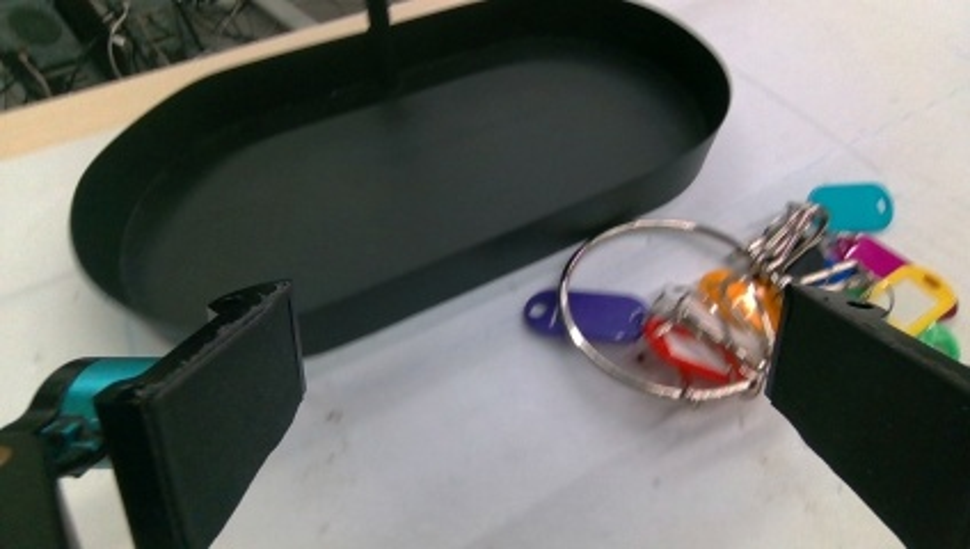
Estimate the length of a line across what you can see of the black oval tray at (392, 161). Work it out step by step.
Physical size ≈ 30.1 cm
Edge pixels: (100, 285), (683, 30)
Size in pixels = sqrt((683 - 100)^2 + (285 - 30)^2) = 636 px
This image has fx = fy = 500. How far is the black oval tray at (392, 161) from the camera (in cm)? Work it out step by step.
Distance from the camera = focal length * physical size / size in pixels = 500 * 30.1 / 636 = 23.7 cm
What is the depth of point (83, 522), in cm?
15.9
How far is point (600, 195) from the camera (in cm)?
19.8
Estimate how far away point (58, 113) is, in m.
0.308
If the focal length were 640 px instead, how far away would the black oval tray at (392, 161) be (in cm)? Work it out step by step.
Distance from the camera = focal length * physical size / size in pixels = 640 * 30.1 / 636 = 30.3 cm
